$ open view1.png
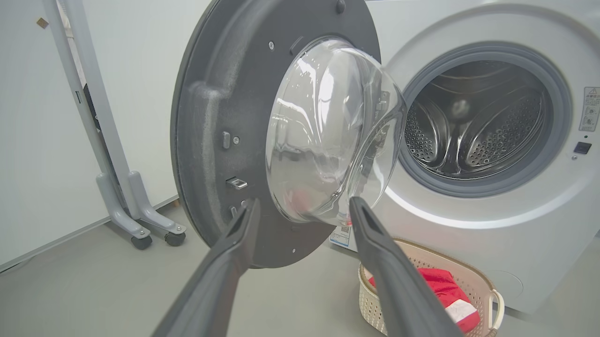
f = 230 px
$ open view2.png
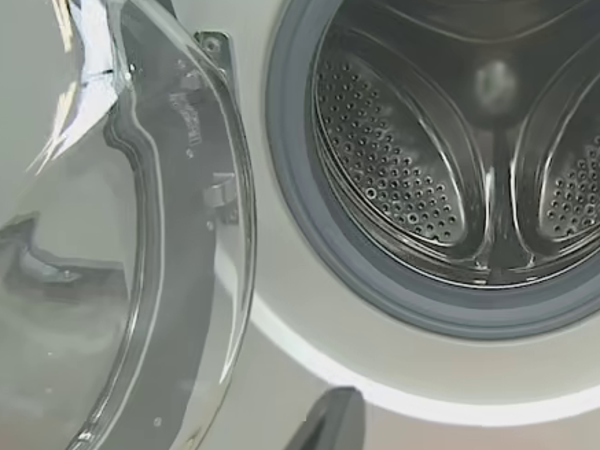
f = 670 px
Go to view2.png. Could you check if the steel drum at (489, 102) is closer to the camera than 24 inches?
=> no
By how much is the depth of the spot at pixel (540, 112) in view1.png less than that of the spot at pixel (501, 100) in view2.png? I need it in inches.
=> 14.6 inches
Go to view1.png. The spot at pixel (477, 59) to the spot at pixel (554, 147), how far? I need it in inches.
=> around 9.2 inches
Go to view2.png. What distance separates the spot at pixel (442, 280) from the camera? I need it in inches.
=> around 21.8 inches
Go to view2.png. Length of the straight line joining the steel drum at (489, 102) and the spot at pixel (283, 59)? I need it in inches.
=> around 14.3 inches
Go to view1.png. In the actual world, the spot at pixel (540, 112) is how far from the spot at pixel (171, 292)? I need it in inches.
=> around 34.6 inches
